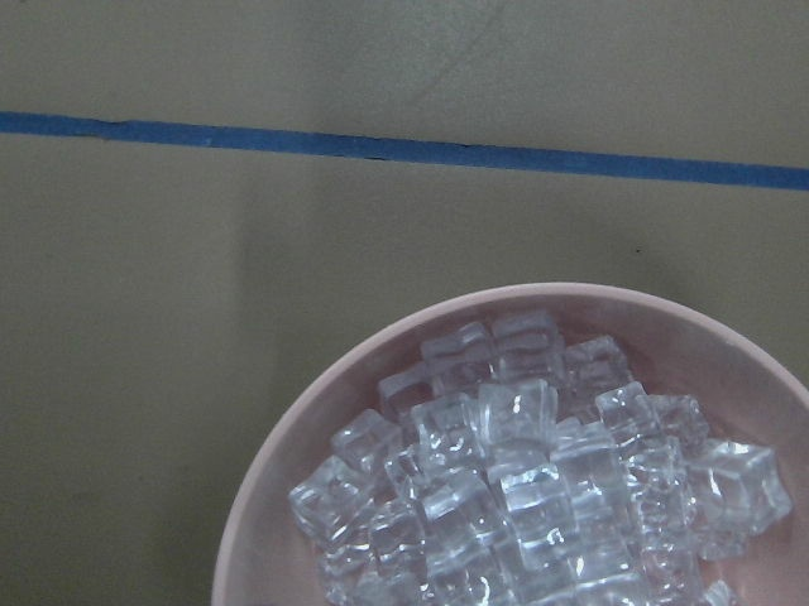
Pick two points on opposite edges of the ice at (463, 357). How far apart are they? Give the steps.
True size ≈ 2.5 cm
Endpoints: (427, 368), (493, 348)
Apparent size = sqrt((493 - 427)^2 + (368 - 348)^2) = 69 px
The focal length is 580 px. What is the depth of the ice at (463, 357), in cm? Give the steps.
Depth = focal length * true size / apparent size = 580 * 2.5 / 69 = 21.0 cm
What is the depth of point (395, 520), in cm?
22.0
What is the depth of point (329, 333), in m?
0.27
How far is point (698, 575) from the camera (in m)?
0.22
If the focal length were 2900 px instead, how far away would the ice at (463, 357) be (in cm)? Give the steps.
Depth = focal length * true size / apparent size = 2900 * 2.5 / 69 = 105.1 cm
